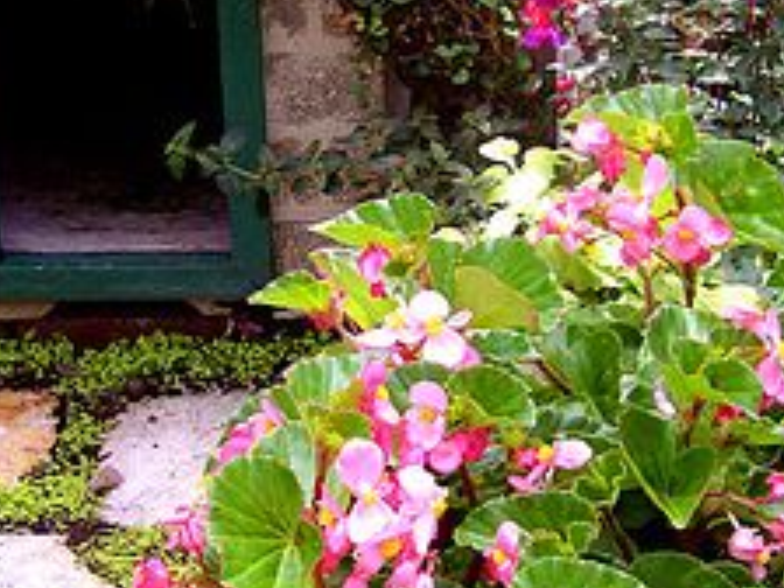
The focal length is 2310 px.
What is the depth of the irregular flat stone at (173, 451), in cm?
376.2
